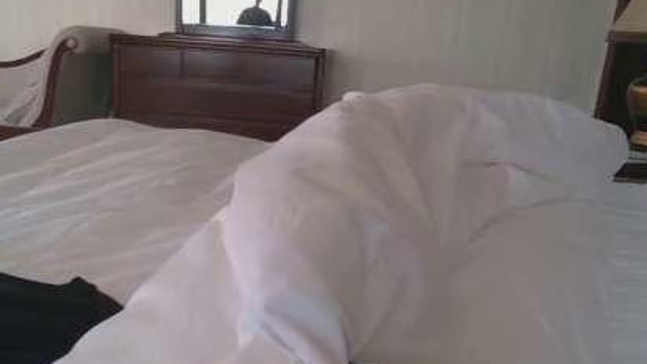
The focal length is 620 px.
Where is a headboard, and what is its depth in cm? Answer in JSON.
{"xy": [236, 85], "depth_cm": 319.7}
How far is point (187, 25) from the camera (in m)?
3.531
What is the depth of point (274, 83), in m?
3.176
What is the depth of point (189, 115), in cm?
326.6
